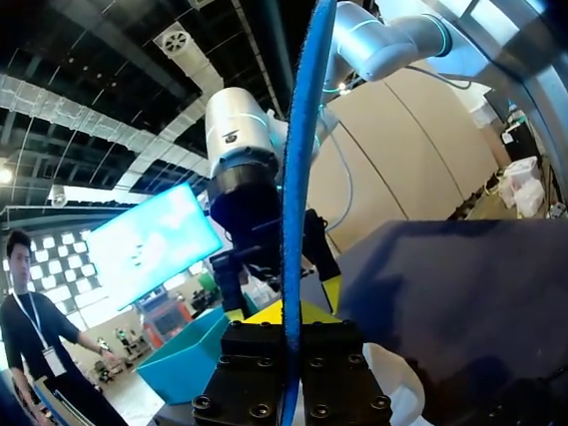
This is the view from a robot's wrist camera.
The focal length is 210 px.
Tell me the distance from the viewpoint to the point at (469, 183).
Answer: The depth is 178.0 cm.
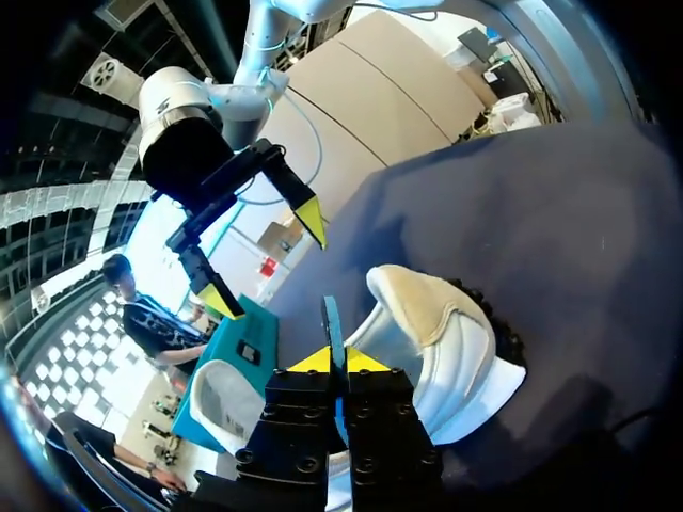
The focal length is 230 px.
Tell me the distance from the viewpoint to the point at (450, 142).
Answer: The depth is 206.8 cm.
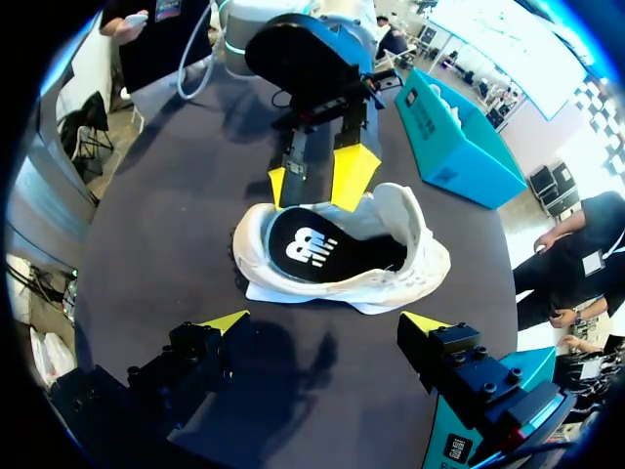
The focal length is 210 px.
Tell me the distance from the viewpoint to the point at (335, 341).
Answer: The depth is 23.7 cm.
